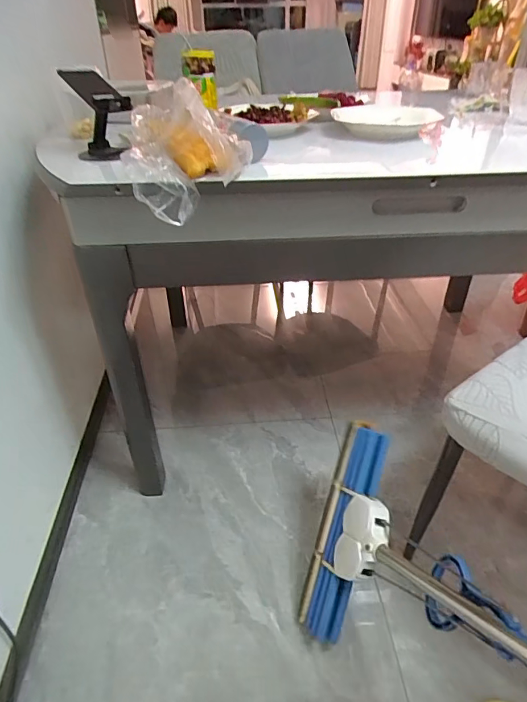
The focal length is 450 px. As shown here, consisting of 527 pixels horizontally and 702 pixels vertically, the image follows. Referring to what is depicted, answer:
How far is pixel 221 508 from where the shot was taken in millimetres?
1031

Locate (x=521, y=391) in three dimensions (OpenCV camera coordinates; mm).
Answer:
(388, 60, 679)

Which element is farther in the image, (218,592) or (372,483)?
(218,592)

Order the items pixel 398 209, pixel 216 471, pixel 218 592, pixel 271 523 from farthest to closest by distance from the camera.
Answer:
pixel 216 471, pixel 271 523, pixel 218 592, pixel 398 209

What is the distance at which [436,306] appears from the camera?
1.895 m

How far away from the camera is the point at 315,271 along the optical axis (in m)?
0.744

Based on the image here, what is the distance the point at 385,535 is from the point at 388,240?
47.6 centimetres

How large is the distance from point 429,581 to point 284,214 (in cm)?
56.6

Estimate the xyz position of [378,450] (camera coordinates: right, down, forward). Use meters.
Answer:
(0.209, 0.181, 0.817)

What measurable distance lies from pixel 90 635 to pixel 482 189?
0.995 metres

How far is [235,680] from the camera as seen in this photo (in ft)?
2.515

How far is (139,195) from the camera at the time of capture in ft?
1.970

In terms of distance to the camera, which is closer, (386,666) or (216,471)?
(386,666)

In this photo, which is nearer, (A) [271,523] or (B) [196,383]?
(A) [271,523]

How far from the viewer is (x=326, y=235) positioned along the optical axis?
2.307 ft

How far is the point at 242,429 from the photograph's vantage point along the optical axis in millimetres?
1210

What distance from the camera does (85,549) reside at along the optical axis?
951 mm

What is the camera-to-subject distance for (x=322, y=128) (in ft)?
2.840

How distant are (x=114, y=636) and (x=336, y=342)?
1044 mm

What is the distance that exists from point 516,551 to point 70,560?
93.2cm

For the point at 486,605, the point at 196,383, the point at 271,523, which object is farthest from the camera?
the point at 196,383

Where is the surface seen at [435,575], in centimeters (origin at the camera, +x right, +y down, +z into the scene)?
(24.3, 31.7, 63.6)

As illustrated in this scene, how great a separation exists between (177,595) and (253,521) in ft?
0.693
